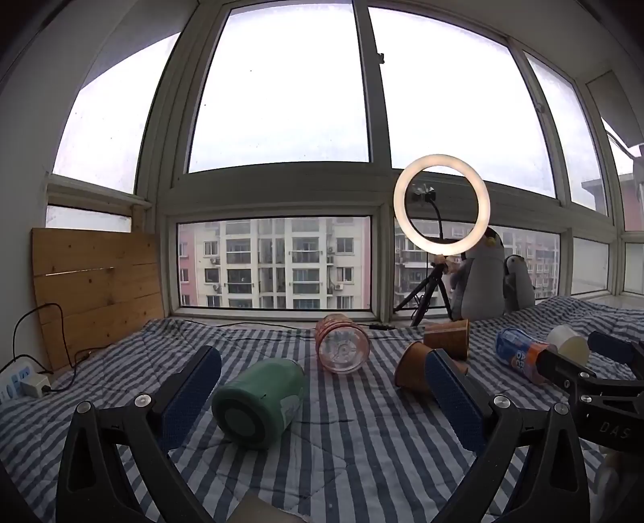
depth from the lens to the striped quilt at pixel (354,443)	21.0 cm
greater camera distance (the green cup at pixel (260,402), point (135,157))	point (135,157)
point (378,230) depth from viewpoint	68.9 cm
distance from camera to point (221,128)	66.2 cm
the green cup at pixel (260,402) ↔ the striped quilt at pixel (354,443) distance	10.8 cm
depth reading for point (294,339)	51.9 cm
